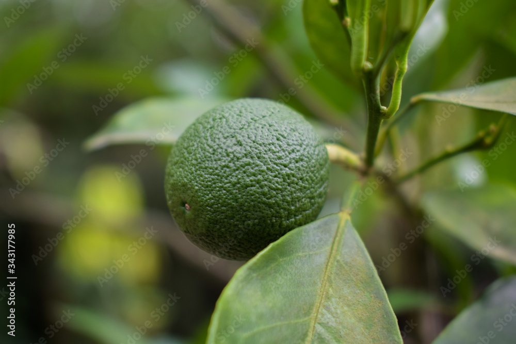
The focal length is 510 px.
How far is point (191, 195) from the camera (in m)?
0.144
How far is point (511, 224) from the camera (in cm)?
18.4
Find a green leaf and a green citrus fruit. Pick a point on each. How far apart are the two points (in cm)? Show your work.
Green leaf: pixel (150, 121), depth ≈ 21.4 cm
Green citrus fruit: pixel (245, 176), depth ≈ 14.3 cm
Gap in the image plane ≈ 4.8 cm
Depth gap = 21.4 − 14.3 = 7.1 cm
Straight-line distance = √(gap in the image plane² + depth gap²) = √(4.8² + 7.1²) = 8.6 cm
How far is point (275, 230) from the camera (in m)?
0.145
